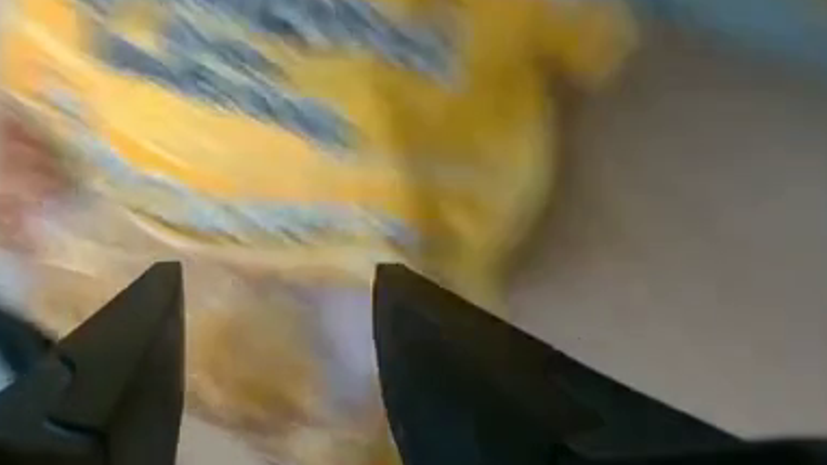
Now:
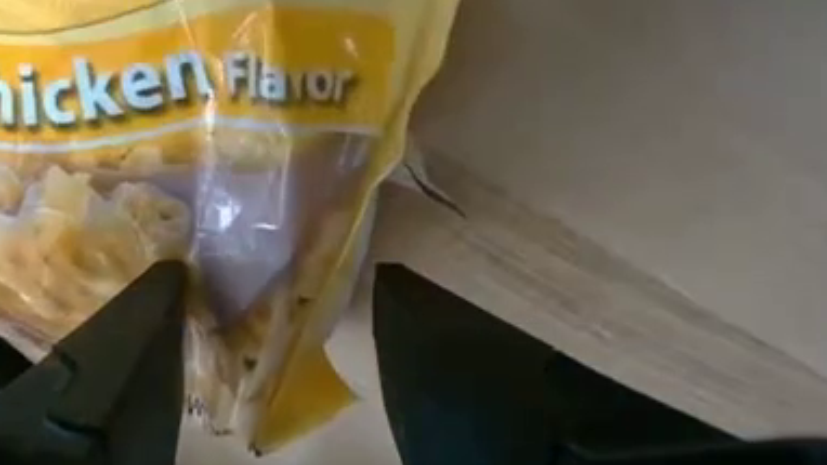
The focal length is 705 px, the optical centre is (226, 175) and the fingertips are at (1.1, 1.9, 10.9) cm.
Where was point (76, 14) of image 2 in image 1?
[263, 164]
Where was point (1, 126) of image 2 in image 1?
[187, 230]
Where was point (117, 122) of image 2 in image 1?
[281, 246]
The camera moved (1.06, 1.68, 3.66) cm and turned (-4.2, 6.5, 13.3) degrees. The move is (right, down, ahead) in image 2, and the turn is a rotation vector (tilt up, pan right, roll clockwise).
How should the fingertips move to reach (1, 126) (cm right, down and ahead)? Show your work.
Same point in image 1: (187, 230)
Lens distortion: small
Corrected for the turn = (187, 230) rotated by (4.2, -6.5, -13.3) degrees = (115, 196)
Disparity in x = 115 − 1 = 114 px
Pixels from centre = 115 − 226 = -111 px
Depth = (focal length × move right − pixels from centre × move ahead) / disparity = (705 × 1.06 − (-111) × 3.66) / 114 = (747.3 − (-406.26)) / 114 = 1153.56 / 114 = 10.1 cm
Right of the camera = (x − centre x) × depth / focal length = (1 − 226) × 10.1 / 705 = -3.2 cm
Down from the camera = (y − centre y) × depth / focal length = (126 − 175) × 10.1 / 705 = -0.7 cm
Offset = (right, down, depth) − fingertips = (-3.2, -0.7, 10.1) − (1.1, 1.9, 10.9) = (-4.3, -2.6, -0.8) cm
Between the fingers? no
